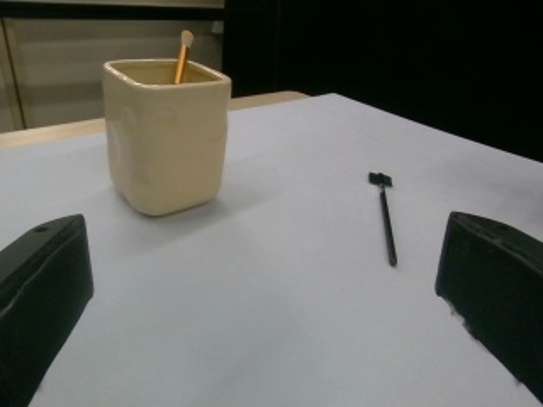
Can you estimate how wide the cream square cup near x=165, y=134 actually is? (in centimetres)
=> 9.6 cm
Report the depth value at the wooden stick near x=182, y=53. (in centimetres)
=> 32.0 cm
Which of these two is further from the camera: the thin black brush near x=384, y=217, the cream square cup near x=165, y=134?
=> the thin black brush
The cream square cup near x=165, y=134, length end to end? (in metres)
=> 0.136 m
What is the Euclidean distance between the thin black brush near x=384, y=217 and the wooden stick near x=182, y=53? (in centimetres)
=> 23.4 cm
